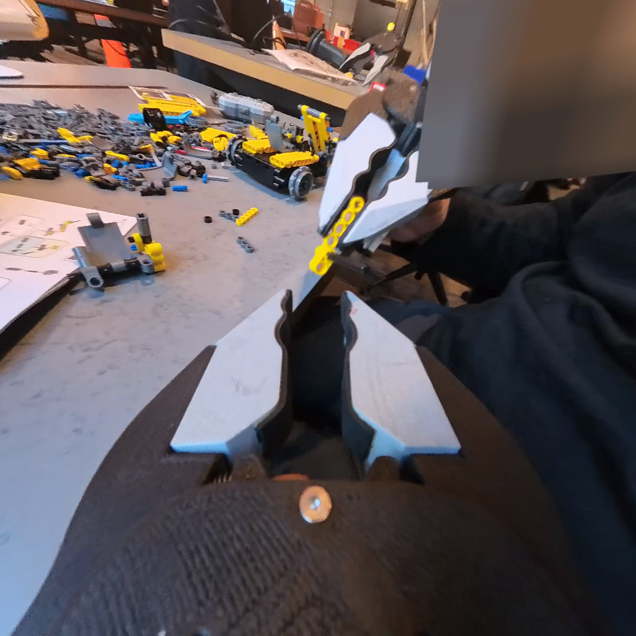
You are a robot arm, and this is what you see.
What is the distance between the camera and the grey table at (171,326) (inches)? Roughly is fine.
Depth: 7 inches.

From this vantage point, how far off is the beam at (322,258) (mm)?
Maybe 141 millimeters.

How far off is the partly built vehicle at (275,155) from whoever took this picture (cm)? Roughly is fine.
Around 35 centimeters.

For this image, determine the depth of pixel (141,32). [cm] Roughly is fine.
That's 158 centimeters.

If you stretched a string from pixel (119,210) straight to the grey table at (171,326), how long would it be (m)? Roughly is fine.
It comes to 0.16 meters.

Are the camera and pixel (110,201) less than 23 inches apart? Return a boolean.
True

